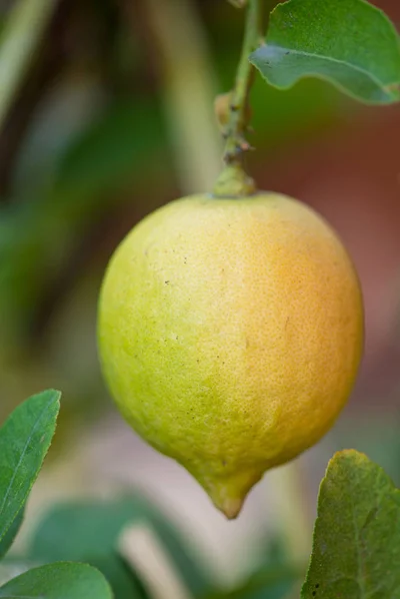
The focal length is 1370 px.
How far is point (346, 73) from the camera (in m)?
0.333
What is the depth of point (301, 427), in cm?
34.2
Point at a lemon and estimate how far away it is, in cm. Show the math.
Position in the image: (231, 333)
Opposite edges: (225, 513), (237, 199)
Size in the image = sqrt((237 - 225)^2 + (513 - 199)^2) = 314 px
Physical size: about 7.8 cm
Distance from the camera = focal length * physical size / size in the image = 1370 * 7.8 / 314 = 34.0 cm
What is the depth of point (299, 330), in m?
0.335
